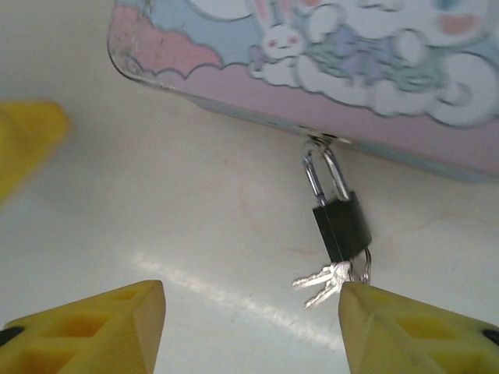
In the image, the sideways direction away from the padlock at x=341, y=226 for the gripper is left.
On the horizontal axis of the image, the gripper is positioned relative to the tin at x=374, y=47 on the left.
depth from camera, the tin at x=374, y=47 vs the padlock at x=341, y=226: closer
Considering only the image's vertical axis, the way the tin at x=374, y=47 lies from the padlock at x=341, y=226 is up.
